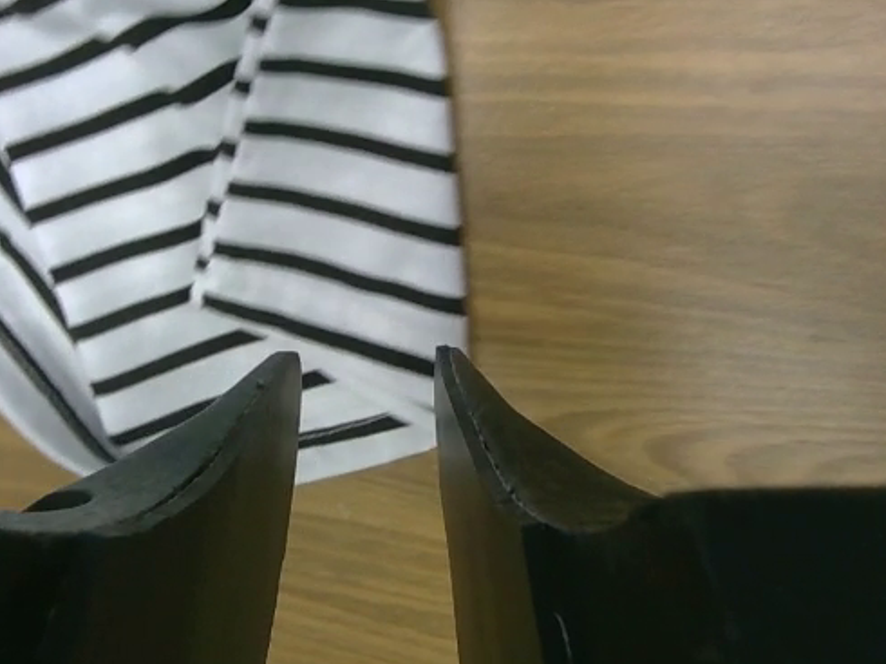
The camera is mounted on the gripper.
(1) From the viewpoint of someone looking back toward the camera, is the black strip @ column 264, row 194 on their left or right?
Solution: right
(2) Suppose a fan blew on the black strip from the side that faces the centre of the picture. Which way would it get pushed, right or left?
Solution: left
